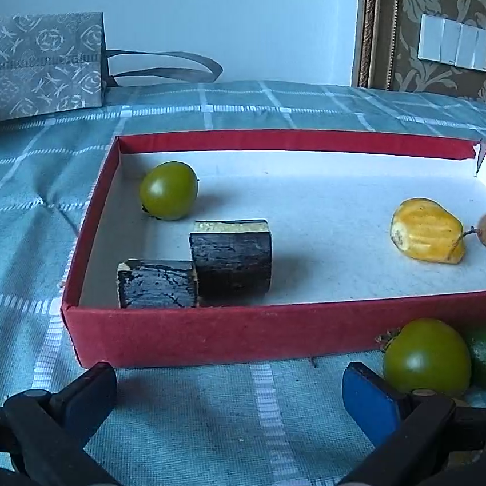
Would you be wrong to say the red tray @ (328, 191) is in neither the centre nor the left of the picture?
No.
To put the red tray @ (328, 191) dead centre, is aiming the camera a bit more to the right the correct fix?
Yes.
